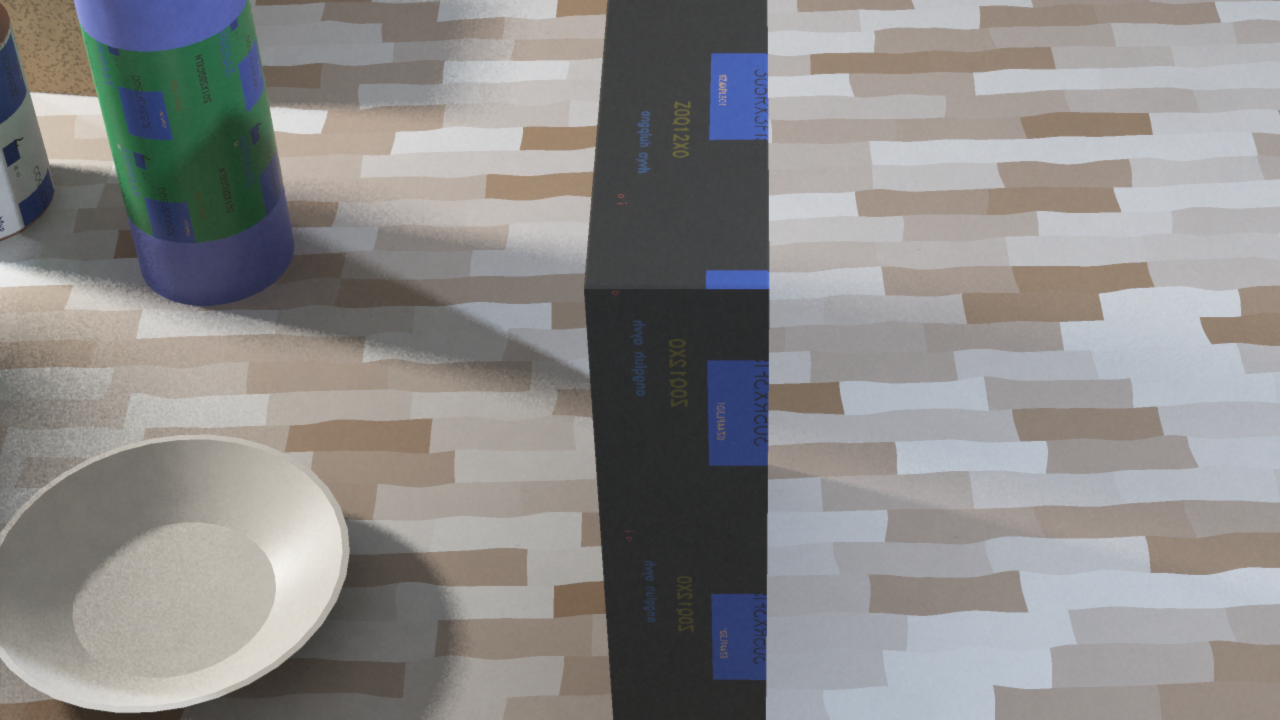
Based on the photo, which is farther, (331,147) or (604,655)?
(331,147)

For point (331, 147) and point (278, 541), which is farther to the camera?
point (331, 147)

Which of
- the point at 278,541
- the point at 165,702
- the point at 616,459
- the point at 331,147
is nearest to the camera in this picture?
the point at 616,459

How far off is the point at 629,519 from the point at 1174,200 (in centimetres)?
47.9

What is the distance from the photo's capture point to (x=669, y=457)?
2.382 ft

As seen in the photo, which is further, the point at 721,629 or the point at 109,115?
the point at 109,115

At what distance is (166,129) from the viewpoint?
101.5 centimetres

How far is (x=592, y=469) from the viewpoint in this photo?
100.2cm

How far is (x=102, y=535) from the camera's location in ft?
3.193

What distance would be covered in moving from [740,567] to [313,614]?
0.231m

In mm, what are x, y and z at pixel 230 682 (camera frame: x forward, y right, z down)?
(895, -162, 128)

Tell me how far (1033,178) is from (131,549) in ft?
1.577

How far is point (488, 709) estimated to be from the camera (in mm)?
908

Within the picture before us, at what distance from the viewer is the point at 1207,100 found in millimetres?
1179

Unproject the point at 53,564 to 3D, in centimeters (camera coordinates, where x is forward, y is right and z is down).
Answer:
(95.8, -24.8, 8.7)

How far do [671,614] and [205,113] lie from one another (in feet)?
1.212

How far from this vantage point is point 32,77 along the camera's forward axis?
1.211 meters

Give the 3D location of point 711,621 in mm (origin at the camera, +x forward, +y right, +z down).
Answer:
(782, 25, 90)

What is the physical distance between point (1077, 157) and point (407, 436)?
1.238ft

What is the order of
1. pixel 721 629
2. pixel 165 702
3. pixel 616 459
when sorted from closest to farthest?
pixel 616 459, pixel 721 629, pixel 165 702

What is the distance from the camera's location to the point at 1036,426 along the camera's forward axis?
101.2cm

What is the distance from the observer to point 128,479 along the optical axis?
0.984 meters

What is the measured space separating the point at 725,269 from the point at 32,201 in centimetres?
55.6
